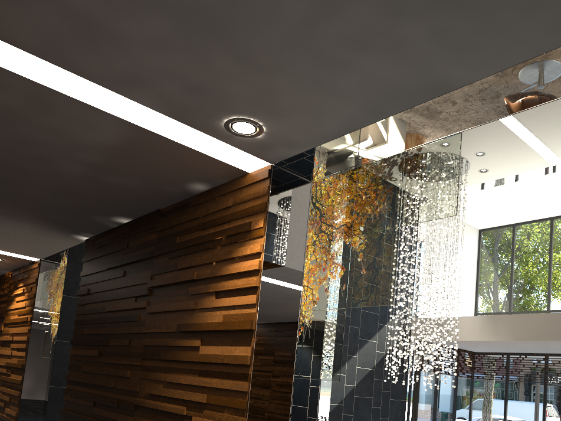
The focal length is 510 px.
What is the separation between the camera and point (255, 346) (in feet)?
8.59

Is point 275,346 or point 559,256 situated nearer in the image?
point 275,346

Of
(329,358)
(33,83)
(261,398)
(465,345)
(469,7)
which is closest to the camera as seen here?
(469,7)

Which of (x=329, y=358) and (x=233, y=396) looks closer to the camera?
(x=233, y=396)

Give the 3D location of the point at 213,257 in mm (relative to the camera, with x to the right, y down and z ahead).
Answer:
(-409, 284, 3110)

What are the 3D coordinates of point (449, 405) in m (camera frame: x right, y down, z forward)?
(3.94, 4.46, 11.14)

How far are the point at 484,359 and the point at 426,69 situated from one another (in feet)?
37.8

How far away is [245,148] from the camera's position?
9.17 ft

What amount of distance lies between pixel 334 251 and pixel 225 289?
4.70 ft

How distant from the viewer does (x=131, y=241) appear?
4.17 meters

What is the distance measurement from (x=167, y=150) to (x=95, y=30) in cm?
94

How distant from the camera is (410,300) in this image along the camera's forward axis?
9.45m

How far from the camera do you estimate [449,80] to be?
2.08 m

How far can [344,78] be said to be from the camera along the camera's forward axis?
2141mm

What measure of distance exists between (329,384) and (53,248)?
212 inches

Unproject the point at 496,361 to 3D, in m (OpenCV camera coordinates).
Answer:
(5.17, 3.51, 11.62)

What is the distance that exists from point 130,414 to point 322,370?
148 centimetres

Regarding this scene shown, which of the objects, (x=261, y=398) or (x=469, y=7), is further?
(x=261, y=398)

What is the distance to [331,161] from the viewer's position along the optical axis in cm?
283

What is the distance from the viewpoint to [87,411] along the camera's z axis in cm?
405

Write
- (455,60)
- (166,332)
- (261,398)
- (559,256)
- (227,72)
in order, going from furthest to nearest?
(559,256) → (166,332) → (261,398) → (227,72) → (455,60)

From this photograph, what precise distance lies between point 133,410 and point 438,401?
9269 millimetres

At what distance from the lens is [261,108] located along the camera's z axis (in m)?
2.41
